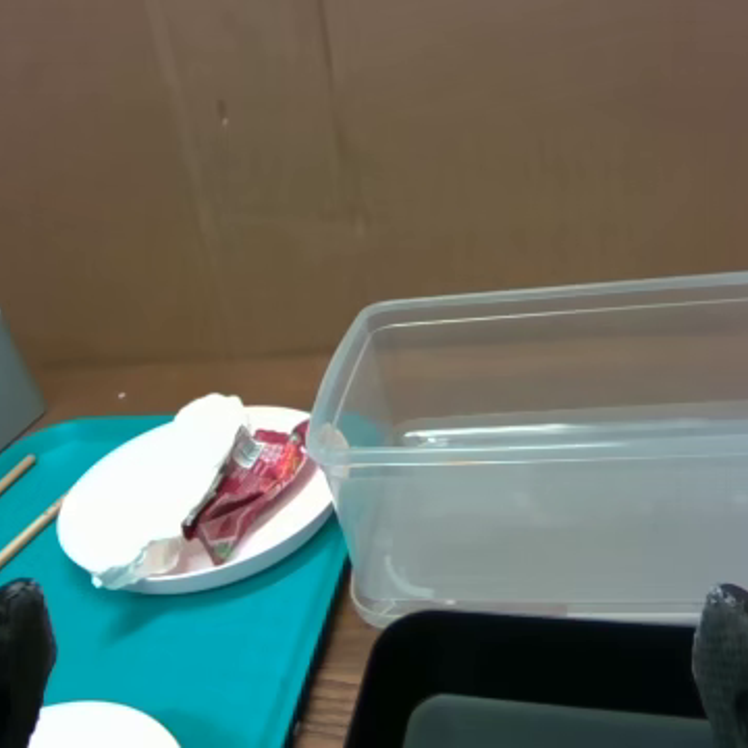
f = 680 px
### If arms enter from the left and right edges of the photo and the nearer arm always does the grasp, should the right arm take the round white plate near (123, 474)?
no

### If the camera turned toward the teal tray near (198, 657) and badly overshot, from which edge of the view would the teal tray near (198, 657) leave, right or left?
right

